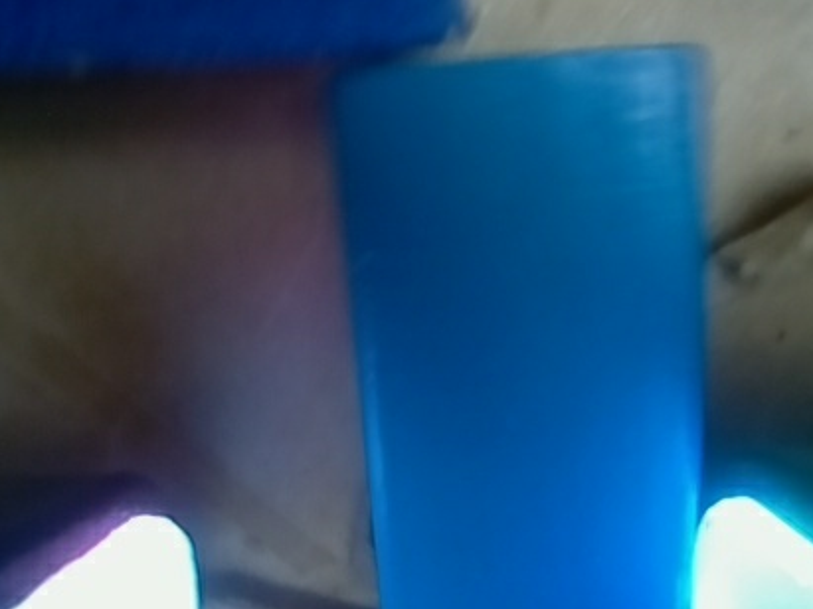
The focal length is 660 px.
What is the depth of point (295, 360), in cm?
7.2
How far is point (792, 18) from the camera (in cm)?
6.2
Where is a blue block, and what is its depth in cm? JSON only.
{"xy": [525, 190], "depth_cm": 5.4}
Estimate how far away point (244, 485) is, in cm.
7.6
